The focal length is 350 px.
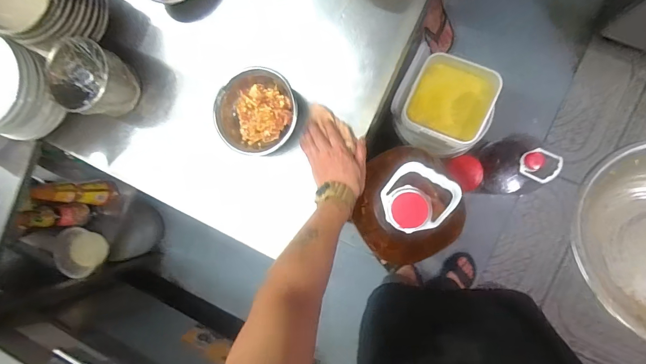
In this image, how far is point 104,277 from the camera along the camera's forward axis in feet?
3.913

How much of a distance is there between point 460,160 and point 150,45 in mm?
924

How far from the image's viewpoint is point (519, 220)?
1.378 m

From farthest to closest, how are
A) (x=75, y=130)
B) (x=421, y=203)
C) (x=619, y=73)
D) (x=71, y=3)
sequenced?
(x=619, y=73) > (x=75, y=130) > (x=71, y=3) > (x=421, y=203)

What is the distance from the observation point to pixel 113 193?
4.007 ft

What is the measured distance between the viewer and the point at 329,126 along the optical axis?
0.705m

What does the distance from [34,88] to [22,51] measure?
72 mm

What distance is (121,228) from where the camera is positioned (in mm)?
1258

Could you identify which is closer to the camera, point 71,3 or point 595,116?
point 71,3

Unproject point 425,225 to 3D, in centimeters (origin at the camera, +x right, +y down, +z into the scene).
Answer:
(19.1, 8.2, 65.6)

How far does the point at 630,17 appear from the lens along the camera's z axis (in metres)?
1.167

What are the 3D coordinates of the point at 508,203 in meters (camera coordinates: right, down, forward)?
(0.728, 0.084, 1.377)

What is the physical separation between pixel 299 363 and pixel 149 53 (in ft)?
2.503

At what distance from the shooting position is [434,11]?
1338 millimetres

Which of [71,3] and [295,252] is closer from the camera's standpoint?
[295,252]

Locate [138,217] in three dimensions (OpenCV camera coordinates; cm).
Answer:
(-72.2, 14.0, 137.6)

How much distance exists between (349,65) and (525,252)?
101.6 centimetres

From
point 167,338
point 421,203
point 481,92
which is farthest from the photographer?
point 167,338

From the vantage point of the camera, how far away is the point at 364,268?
1.436 metres

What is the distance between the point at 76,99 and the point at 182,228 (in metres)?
0.898

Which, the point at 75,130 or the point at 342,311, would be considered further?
the point at 342,311

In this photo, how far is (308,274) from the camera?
1.583ft

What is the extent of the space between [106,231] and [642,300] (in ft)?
4.605
